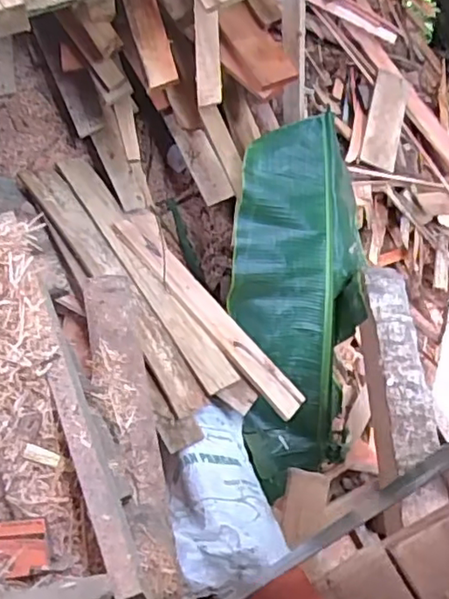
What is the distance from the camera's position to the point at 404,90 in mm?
2112

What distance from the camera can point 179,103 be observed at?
167.4 centimetres

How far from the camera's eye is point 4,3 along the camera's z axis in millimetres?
1205

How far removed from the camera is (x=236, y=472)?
1372mm

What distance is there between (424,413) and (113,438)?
80.8cm

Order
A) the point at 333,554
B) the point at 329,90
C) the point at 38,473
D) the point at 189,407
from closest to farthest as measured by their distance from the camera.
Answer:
1. the point at 38,473
2. the point at 189,407
3. the point at 333,554
4. the point at 329,90

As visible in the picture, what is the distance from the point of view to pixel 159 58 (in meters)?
1.516

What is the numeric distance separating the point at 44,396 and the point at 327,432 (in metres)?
1.238

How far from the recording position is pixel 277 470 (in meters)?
1.723

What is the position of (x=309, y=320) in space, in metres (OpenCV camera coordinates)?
(0.226, 0.054, 1.659)

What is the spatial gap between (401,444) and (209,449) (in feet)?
1.391

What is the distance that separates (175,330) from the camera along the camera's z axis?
151.0 centimetres

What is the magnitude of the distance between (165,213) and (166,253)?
0.208 metres

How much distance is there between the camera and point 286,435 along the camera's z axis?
1.742 m

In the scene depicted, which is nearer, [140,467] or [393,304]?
[140,467]

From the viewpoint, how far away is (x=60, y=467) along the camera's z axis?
67.4 cm

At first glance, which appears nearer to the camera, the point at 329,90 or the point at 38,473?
the point at 38,473

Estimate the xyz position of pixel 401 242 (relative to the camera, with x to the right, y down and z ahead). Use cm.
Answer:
(55.4, -18.1, 195.9)

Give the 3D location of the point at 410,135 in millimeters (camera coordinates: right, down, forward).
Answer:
(621, -551, 2076)

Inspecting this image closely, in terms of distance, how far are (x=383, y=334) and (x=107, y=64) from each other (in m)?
1.002

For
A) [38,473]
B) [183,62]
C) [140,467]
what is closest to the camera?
[38,473]

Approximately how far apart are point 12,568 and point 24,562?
0.014m

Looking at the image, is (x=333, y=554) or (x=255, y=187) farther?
(x=333, y=554)
